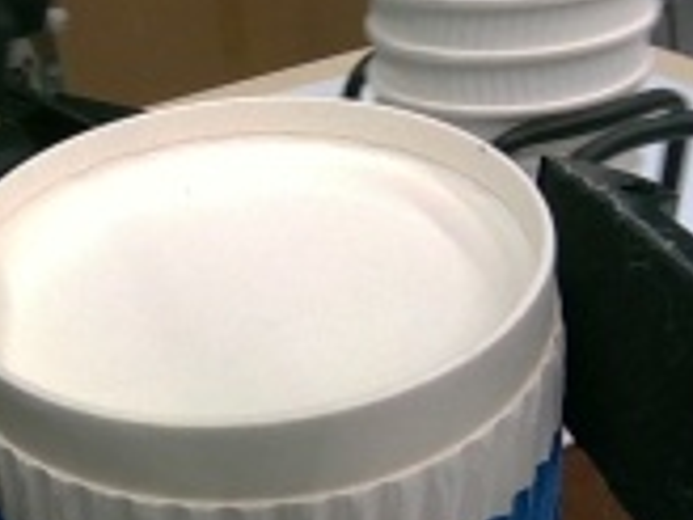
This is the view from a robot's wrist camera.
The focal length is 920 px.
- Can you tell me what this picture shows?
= A round white lid on a container fills the foreground beside a dark gripper jaw, with another ridged white object and some black cables behind it.
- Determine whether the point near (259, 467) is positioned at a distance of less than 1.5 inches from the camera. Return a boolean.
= false
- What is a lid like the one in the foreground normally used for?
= It is used to close a container and keep its contents inside.
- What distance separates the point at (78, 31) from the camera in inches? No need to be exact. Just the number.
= 73
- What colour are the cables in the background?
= Black
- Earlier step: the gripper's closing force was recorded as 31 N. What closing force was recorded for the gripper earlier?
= The recorded closing force was 31 N.
